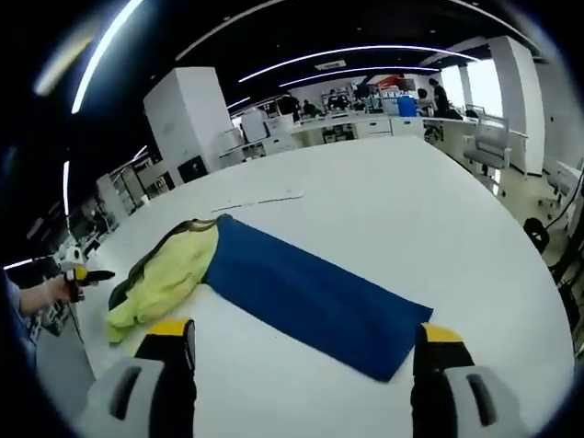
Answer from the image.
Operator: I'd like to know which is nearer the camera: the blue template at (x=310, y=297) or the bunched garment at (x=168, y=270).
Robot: The blue template.
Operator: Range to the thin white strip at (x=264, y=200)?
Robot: Approx. 49.3 cm.
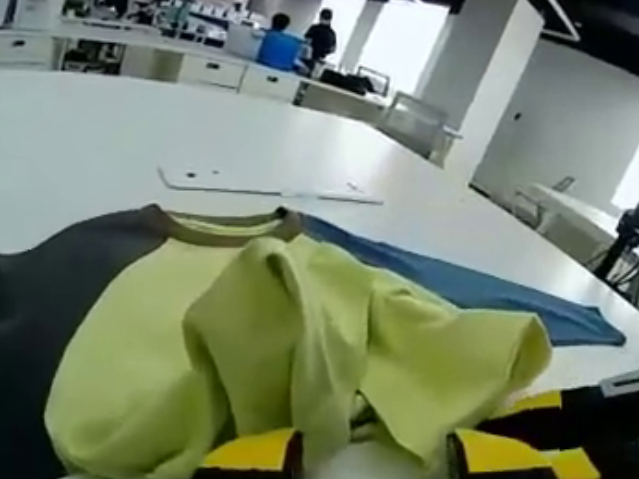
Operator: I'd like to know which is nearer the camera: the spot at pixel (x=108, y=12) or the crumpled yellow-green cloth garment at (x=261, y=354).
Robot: The crumpled yellow-green cloth garment at (x=261, y=354).
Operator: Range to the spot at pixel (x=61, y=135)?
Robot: Approx. 38.2 cm.
